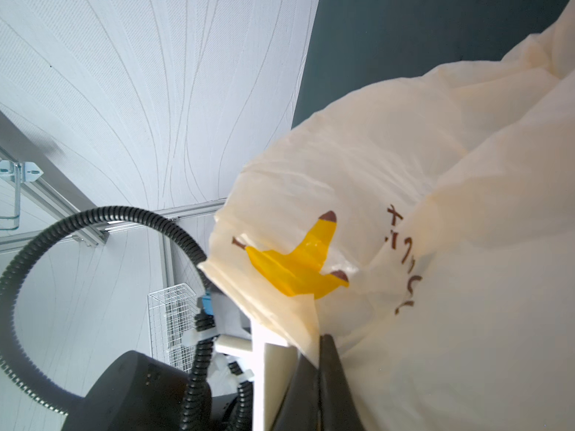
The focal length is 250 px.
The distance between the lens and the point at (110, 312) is 77 centimeters.
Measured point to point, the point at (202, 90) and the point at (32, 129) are 32 centimeters apart.
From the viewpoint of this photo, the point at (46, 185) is 62 centimeters away.
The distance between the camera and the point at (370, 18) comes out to 31 centimeters.
